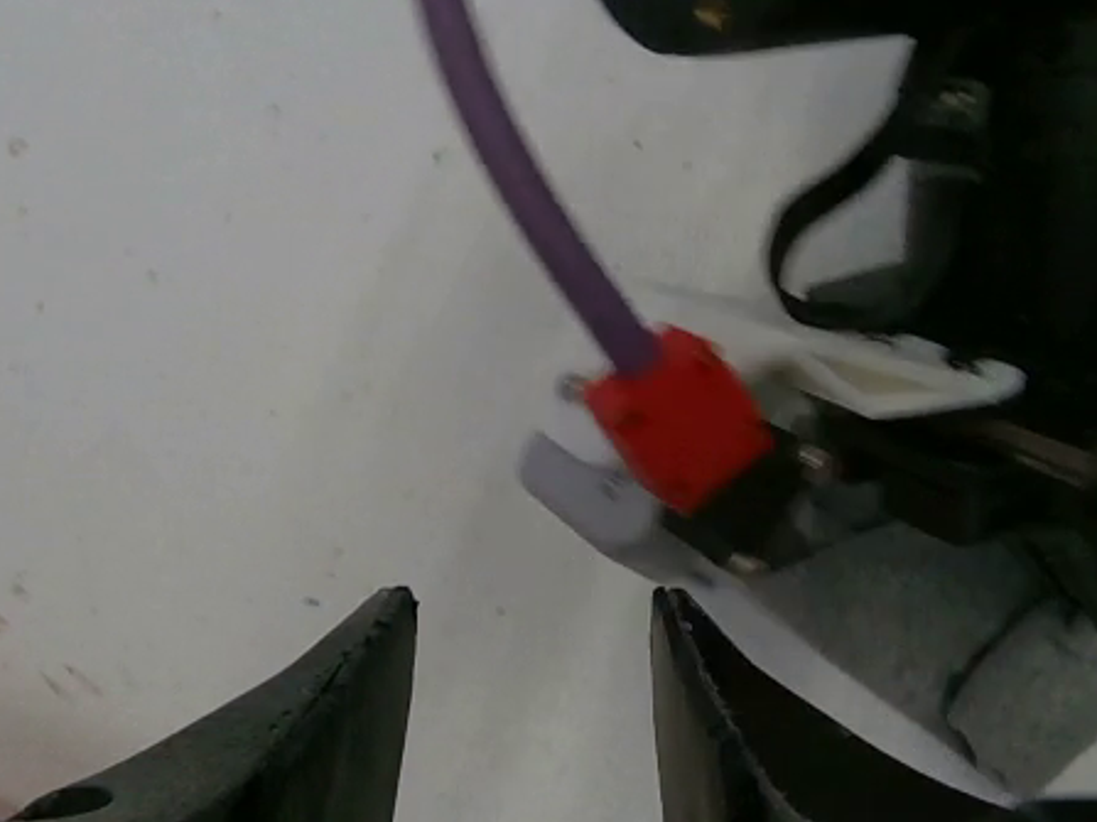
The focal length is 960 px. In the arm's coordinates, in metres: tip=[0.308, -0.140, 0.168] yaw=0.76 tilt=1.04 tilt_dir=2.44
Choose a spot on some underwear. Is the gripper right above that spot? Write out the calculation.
Underwear: at (906, 636)
Where the gripper would land: (652, 618)
Gap right in the picture ≈ 0.074 m
Gap up in the picture ≈ -0.005 m
Picture right, in the arm's axes = (cos(yaw), sin(yaw)) = (cos(0.76), sin(0.76)) = (0.725, 0.689)
Picture up, in the arm's axes = (-sin(yaw), cos(yaw)) = (-0.689, 0.725)
Move = gap right × picture right + gap up × picture up = 0.074 × (0.725, 0.689) + (-0.005) × (-0.689, 0.725) = (0.057, 0.047) m
Goal = tip + move = (0.308, -0.140) + (0.057, 0.047) = (0.365, -0.093) m
Distance to move = √(0.057² + 0.047²) = 0.074 m
Lined up (within 0.02 m)? 0.074 ≥ 0.02, so no
